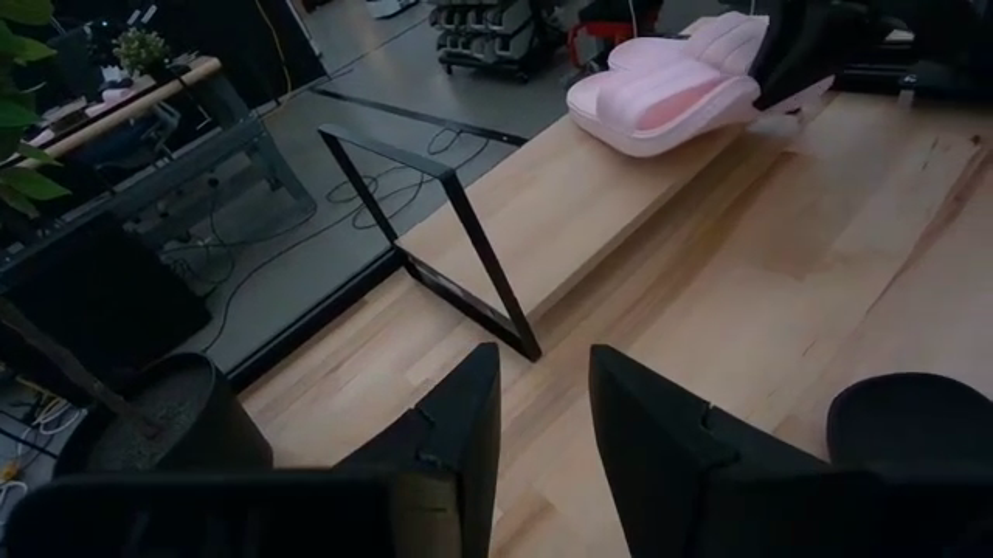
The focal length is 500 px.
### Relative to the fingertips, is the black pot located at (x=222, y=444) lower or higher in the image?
lower

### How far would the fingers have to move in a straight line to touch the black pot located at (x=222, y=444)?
336 millimetres

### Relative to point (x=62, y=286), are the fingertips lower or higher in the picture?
lower

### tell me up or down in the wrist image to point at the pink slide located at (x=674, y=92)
up

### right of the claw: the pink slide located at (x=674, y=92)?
yes

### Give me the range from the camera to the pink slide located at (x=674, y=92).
440 millimetres

